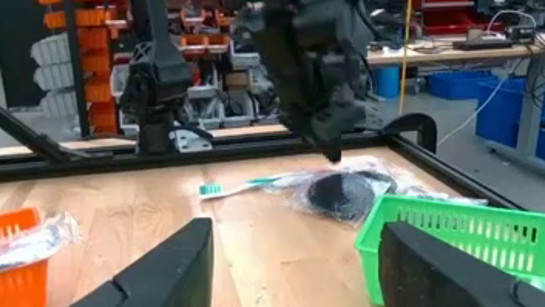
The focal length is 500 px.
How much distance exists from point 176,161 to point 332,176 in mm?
238

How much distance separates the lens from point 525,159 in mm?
3139

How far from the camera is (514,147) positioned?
3.34 m

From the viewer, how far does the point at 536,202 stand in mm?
2624

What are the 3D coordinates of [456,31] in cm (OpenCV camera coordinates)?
(120.0, -79.9, 335.8)

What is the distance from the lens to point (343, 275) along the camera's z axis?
1.492 feet

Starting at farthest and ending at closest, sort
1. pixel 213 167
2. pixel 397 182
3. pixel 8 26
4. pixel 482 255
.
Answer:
pixel 8 26 → pixel 213 167 → pixel 397 182 → pixel 482 255

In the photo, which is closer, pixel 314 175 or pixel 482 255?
pixel 482 255

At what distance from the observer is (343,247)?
0.51m

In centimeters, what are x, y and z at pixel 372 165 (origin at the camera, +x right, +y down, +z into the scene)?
(14.3, 1.8, 73.3)

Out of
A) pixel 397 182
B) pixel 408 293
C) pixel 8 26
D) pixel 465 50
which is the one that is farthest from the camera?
pixel 8 26

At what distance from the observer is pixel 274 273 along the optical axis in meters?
0.46

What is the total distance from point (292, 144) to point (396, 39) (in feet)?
7.53

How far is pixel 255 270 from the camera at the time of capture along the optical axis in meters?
0.46

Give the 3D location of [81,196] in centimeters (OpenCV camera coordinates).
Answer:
(-24.8, 5.6, 63.6)

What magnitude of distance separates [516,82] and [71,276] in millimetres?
3458

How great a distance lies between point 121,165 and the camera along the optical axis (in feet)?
2.37

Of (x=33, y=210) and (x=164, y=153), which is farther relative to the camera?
(x=164, y=153)

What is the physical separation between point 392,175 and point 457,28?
301.8 centimetres

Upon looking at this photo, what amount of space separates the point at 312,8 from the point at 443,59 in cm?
221.1

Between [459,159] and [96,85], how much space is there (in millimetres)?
2255

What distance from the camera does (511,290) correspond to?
0.241 ft
